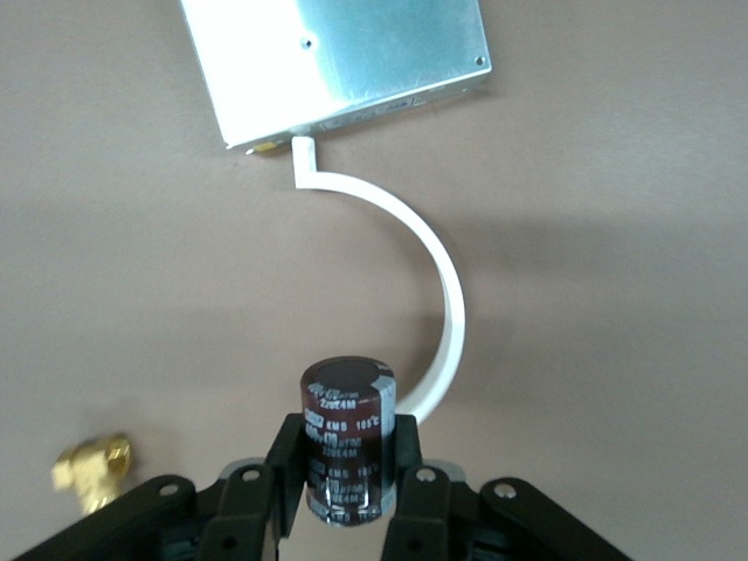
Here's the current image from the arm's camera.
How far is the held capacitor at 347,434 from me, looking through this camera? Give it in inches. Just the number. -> 5.1
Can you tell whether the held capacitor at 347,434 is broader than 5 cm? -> no
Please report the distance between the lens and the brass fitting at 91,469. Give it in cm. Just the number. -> 27.0
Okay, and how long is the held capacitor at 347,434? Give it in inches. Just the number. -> 2.0
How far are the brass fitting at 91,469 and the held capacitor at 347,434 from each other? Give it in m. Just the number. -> 0.225
